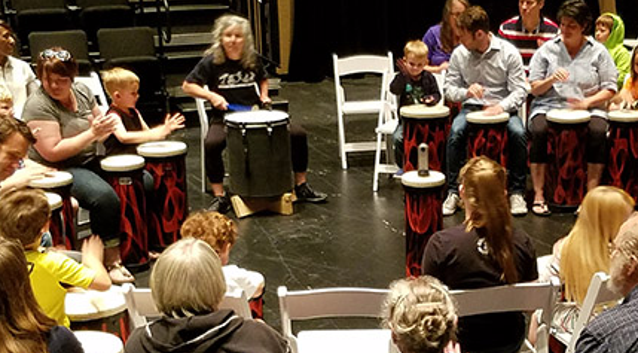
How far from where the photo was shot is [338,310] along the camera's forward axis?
364 cm

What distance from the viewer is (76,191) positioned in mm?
5869

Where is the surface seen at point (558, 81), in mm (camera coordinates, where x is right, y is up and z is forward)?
(1429, 571, 6920)

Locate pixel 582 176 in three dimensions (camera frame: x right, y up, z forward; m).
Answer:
(1.54, 0.00, 6.74)

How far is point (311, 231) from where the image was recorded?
6.55 meters

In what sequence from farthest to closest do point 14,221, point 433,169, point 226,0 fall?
point 226,0, point 433,169, point 14,221

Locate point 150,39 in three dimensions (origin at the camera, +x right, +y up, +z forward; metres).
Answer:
(-1.32, 1.08, 9.54)

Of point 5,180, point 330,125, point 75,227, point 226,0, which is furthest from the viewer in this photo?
point 226,0

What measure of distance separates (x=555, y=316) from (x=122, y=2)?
676 centimetres

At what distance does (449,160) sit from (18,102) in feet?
8.00

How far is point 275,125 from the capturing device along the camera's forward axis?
6.71 m

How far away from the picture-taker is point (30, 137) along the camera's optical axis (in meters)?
4.85

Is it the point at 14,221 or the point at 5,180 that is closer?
the point at 14,221

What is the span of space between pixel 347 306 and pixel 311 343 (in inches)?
10.5

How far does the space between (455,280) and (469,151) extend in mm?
2930

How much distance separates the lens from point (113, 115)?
579cm

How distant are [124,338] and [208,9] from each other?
23.3ft

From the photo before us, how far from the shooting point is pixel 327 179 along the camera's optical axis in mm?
7651

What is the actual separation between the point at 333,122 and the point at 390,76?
1508 mm

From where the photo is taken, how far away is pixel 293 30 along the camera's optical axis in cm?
1105

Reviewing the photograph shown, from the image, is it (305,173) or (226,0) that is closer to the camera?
(305,173)

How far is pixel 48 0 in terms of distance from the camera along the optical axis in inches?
380

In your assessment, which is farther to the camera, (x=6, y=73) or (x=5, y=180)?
(x=6, y=73)
